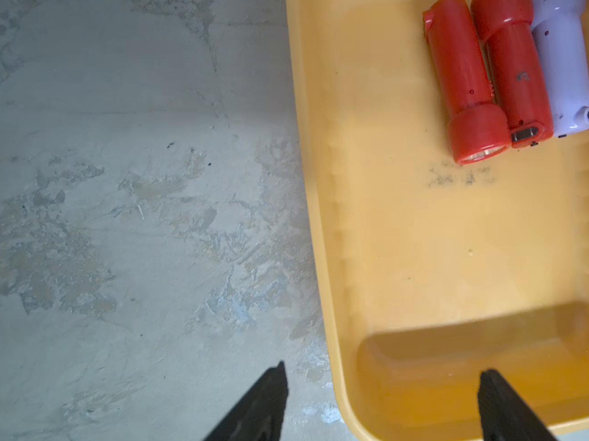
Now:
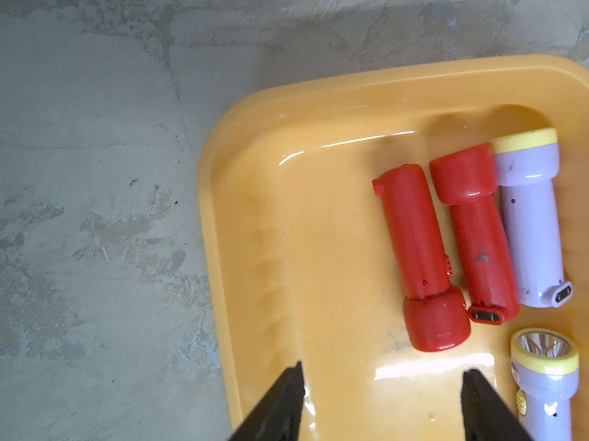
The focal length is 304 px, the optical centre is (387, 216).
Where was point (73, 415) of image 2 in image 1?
[100, 370]
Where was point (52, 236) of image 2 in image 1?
[91, 194]
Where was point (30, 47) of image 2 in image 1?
[83, 23]
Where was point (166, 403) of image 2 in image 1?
[192, 357]
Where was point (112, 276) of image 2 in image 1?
[146, 232]
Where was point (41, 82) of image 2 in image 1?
[90, 54]
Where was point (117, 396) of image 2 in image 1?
[145, 349]
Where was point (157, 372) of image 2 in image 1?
[184, 326]
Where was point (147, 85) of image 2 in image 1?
[188, 58]
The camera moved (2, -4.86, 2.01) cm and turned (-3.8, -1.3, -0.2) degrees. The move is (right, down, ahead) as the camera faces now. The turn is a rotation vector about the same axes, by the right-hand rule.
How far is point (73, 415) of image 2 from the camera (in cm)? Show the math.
Match in image 1: (100, 370)
Lens distortion: small, but non-square pixels can throw off triangulation
Estimated depth ≈ 24.1 cm
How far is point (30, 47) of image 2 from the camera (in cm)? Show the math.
Match in image 1: (83, 23)
Lens distortion: small, but non-square pixels can throw off triangulation
Estimated depth ≈ 22.3 cm
